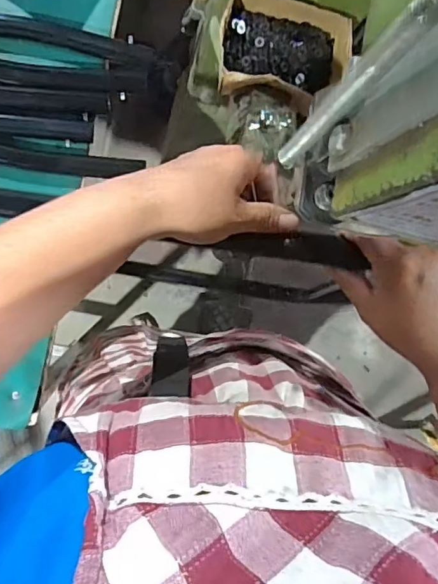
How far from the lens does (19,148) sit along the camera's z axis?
56.4 centimetres

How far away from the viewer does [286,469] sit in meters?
0.232

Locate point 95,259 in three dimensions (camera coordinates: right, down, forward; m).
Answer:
(-0.077, -0.020, 0.306)

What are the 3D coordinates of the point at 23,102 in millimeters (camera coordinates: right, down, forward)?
(-226, -217, 570)

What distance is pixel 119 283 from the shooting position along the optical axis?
4.465ft

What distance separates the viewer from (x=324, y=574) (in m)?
0.182

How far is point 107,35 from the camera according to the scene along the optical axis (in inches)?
23.20

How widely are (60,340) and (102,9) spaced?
2.865 ft

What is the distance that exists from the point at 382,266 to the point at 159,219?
15.8 cm

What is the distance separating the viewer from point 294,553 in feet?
0.634

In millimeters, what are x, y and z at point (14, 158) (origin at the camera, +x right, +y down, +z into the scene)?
(-235, -153, 564)

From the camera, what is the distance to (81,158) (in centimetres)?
57.8

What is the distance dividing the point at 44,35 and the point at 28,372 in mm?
392

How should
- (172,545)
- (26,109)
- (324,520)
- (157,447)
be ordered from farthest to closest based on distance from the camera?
(26,109) > (157,447) > (324,520) > (172,545)

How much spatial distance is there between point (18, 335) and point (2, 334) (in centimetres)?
1.4

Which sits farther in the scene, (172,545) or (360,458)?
(360,458)

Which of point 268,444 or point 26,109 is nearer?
point 268,444

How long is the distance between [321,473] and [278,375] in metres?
0.179

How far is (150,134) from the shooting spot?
130.6cm

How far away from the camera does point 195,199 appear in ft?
1.070

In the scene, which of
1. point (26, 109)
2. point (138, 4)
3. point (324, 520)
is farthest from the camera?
point (138, 4)

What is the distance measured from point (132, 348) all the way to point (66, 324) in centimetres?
70.5
